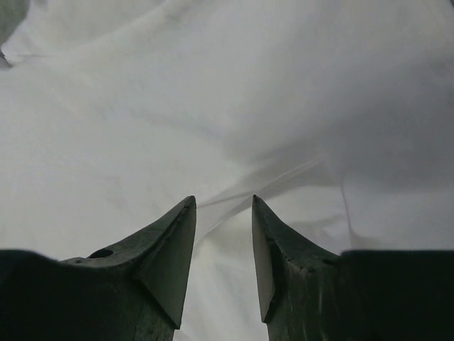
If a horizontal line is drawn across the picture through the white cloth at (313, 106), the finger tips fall below it.
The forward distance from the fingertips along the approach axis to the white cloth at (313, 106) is 4.2 cm.
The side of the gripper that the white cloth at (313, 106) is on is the right.
